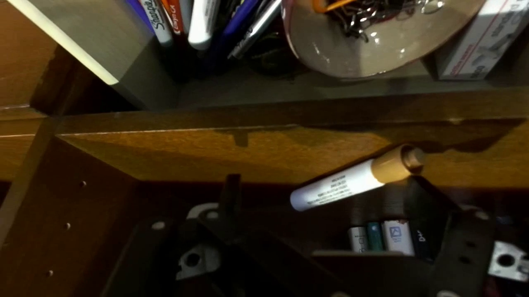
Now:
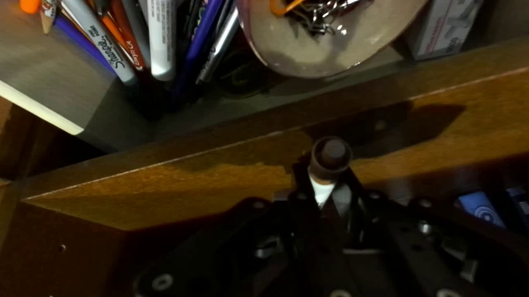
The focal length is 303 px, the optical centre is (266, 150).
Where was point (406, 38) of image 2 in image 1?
[435, 57]
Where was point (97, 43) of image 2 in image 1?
[144, 2]
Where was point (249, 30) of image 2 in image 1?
[289, 22]
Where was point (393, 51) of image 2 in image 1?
[420, 66]
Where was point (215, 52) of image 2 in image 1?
[251, 32]
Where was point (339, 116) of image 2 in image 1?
[354, 122]
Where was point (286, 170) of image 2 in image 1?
[296, 158]
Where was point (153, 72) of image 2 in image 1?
[190, 40]
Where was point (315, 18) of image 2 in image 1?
[352, 22]
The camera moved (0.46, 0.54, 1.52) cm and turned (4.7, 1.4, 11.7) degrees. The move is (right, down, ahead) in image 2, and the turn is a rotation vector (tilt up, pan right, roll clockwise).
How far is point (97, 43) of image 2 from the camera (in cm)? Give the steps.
Match in image 1: (144, 2)
Lens distortion: small
Without the rotation = (144, 2) rotated by (-4.7, -1.4, -11.7) degrees = (115, 58)
Shift in x = 115 - 97 = 18 px
Pixels from centre = 115 - 266 = -151 px
Depth = (focal length * move right - pixels from centre * move ahead) / shift = (303 * 0.46 - (-151) * 1.52) / 18 = (139.38 - (-229.52)) / 18 = 368.9 / 18 = 20.5 cm
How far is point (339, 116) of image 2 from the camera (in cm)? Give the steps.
Match in image 1: (354, 122)
Lens distortion: small
Without the rotation = (354, 122) rotated by (-4.7, -1.4, -11.7) degrees = (341, 131)
Shift in y = 131 - 116 = 15 px
Pixels from centre = 131 - 150 = -19 px
Depth = (focal length * move down - pixels from centre * move ahead) / shift = (303 * 0.54 - (-19) * 1.52) / 15 = (163.62 - (-28.88)) / 15 = 192.5 / 15 = 12.8 cm
